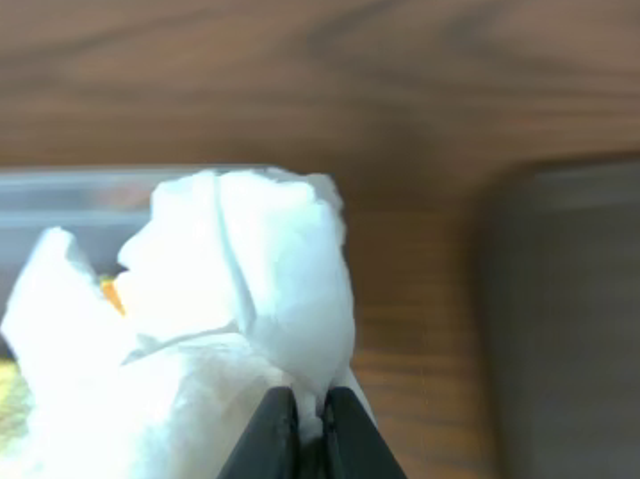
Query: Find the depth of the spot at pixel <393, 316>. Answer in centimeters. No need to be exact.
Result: 28 centimeters
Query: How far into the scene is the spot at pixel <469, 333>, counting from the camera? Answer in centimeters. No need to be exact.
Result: 27 centimeters
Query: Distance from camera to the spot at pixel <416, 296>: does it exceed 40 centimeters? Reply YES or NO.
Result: NO
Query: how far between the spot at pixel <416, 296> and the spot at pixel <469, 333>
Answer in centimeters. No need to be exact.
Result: 3 centimeters
